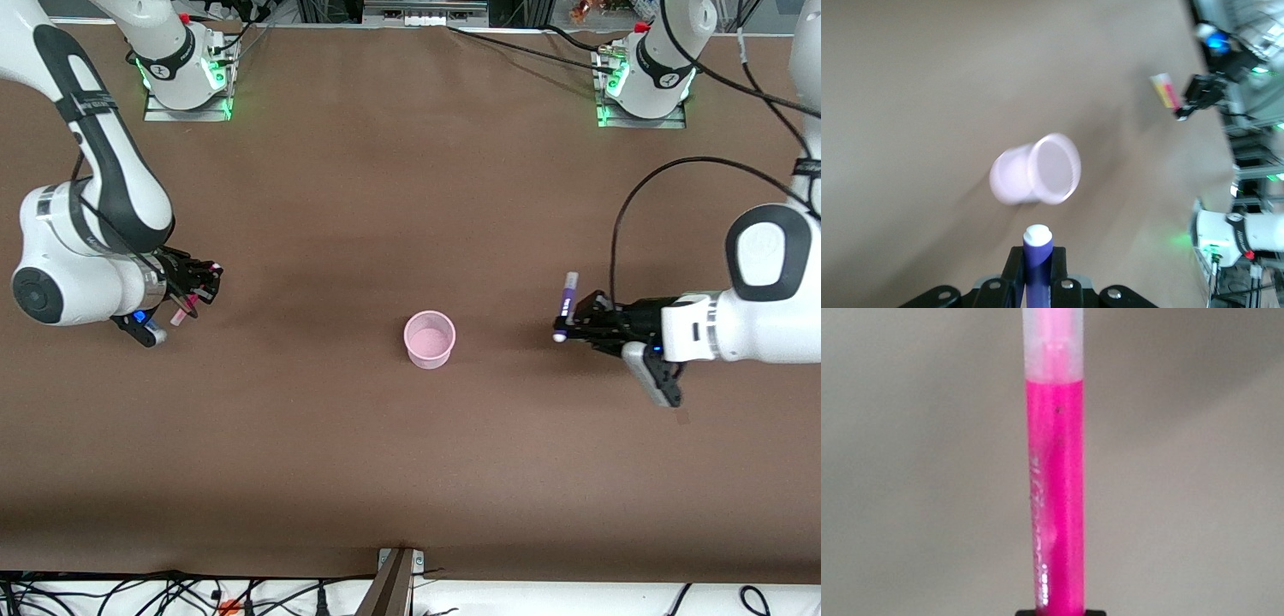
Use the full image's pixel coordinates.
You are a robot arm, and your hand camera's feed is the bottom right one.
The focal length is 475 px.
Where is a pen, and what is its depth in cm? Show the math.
Pixel: (1055, 467)
Edges: (1029, 454), (1084, 454)
Size in the image = 1084 - 1029 = 55 px
Real size ≈ 1.5 cm
Depth = focal length × real size / size in the image = 475 × 1.5 / 55 = 13.0 cm
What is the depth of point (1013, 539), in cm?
31.1
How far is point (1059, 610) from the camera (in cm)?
14.1
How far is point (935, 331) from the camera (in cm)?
22.2
